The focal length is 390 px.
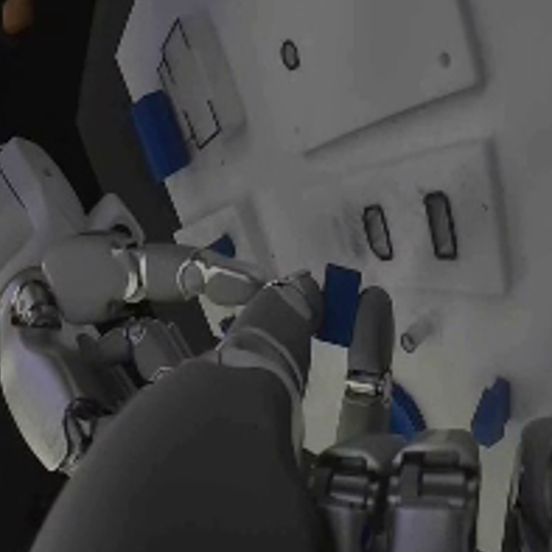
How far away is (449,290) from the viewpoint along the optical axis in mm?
159

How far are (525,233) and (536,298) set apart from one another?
2.2 centimetres

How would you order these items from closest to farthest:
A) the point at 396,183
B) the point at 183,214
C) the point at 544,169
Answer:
the point at 544,169
the point at 396,183
the point at 183,214

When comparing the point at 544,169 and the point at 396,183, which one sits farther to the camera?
the point at 396,183

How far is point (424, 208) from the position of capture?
15.6cm

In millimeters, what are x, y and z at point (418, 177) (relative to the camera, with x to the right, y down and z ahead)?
(59, -35, 153)

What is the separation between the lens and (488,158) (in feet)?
0.420

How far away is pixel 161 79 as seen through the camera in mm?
288

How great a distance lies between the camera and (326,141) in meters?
0.188

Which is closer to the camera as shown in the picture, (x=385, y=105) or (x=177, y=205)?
(x=385, y=105)

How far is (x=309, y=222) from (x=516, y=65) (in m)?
0.134

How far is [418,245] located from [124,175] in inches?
18.04

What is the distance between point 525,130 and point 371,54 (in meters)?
0.065

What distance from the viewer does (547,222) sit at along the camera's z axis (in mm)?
120

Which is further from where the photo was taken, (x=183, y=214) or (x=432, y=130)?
(x=183, y=214)

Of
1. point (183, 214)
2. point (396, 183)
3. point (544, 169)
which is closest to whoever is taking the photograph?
point (544, 169)

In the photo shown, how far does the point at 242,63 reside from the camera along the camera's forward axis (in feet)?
0.745

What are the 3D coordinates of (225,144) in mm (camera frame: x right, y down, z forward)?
(-37, -79, 278)

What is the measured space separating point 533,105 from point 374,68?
0.064 m

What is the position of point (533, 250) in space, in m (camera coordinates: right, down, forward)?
(0.098, -0.013, 0.128)

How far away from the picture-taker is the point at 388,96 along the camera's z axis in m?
0.151

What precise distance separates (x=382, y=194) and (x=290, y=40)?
0.249 ft

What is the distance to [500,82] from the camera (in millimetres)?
118
